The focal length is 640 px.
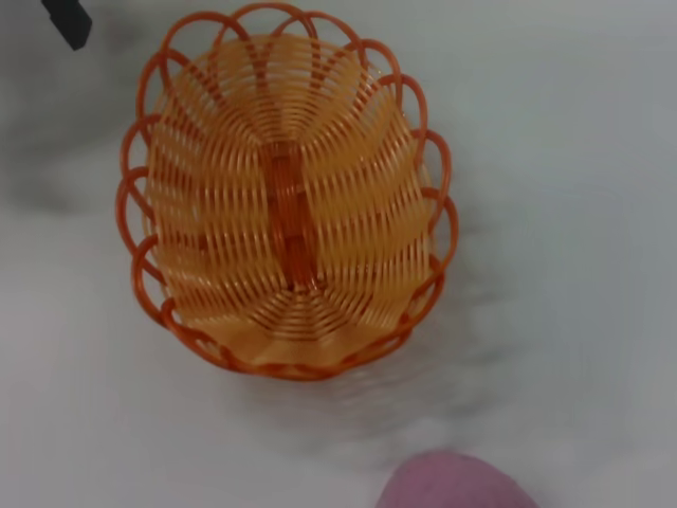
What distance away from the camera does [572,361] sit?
0.251m

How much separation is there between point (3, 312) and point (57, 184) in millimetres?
63

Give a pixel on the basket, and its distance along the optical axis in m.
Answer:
[286,201], 0.275 m

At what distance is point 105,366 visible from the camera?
0.818ft

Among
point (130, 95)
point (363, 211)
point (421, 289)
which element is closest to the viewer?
point (421, 289)

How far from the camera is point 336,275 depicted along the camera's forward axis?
257 mm

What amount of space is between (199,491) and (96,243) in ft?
0.375

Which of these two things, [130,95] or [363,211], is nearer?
[363,211]

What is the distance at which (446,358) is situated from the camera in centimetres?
25.1

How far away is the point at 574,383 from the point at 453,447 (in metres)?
0.054

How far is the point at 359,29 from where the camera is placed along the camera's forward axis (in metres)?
0.337

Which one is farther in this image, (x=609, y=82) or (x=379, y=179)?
(x=609, y=82)

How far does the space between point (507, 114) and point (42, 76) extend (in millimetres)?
229

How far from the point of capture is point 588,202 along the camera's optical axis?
0.286 meters

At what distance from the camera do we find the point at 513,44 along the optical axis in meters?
0.333

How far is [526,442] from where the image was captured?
236mm

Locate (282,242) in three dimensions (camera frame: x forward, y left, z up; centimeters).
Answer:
(26.6, 2.6, 0.5)

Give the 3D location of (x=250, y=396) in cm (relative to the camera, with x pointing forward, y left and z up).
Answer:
(24.4, 3.6, -5.4)
